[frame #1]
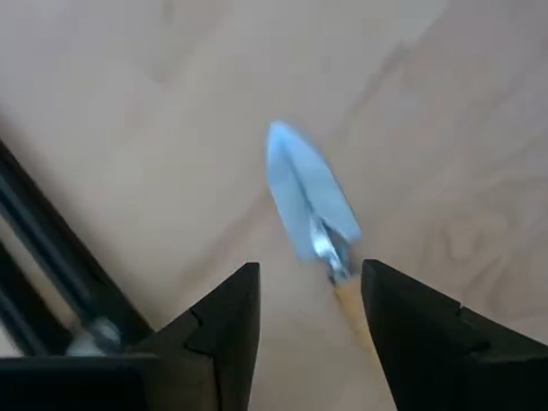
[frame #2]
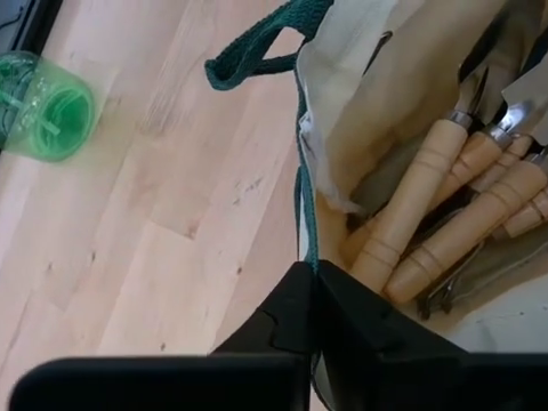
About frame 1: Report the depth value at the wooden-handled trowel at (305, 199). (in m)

It's 0.190 m away.

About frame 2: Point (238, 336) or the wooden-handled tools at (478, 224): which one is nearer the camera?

Pretty sure it's point (238, 336).

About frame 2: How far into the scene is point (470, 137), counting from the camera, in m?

Looks like 0.175 m.

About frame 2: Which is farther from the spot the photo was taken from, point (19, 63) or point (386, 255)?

That's point (19, 63).

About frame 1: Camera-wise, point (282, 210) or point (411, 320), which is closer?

Point (411, 320) is closer to the camera.

